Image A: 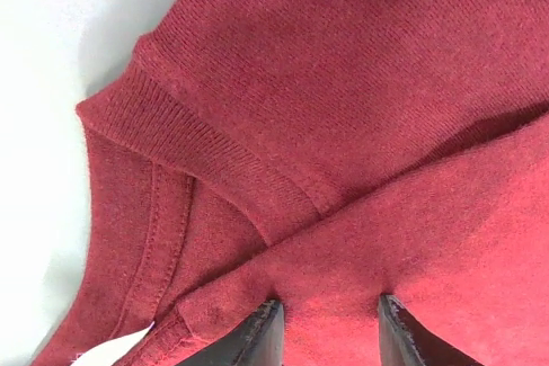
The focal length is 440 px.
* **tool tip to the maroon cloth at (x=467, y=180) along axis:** 0.009 m
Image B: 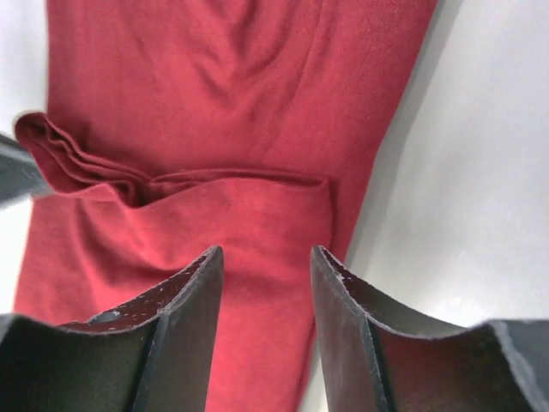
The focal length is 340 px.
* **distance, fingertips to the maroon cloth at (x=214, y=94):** 0.094 m
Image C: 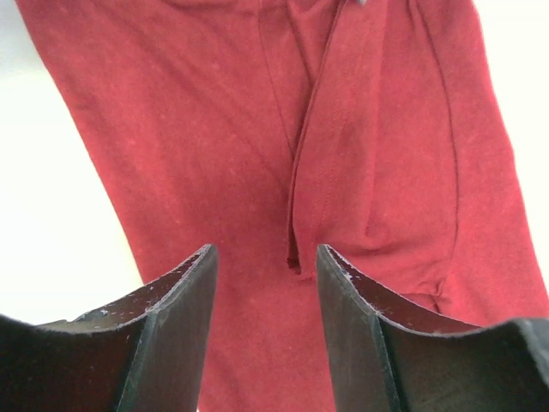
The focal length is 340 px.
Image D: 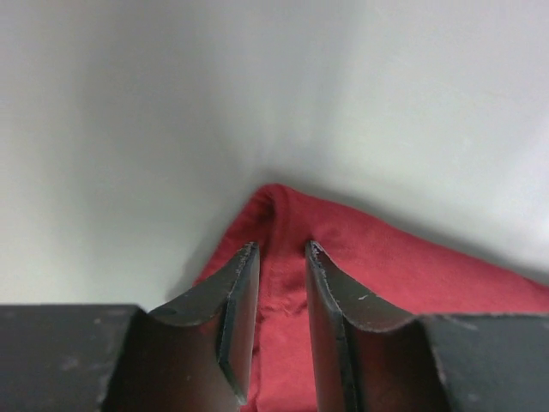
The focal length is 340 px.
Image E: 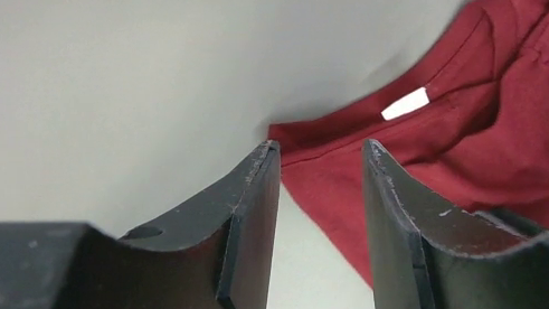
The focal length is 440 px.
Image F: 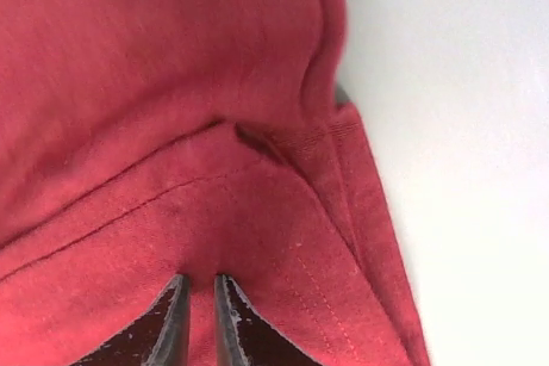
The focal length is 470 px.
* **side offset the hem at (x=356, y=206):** right by 0.043 m
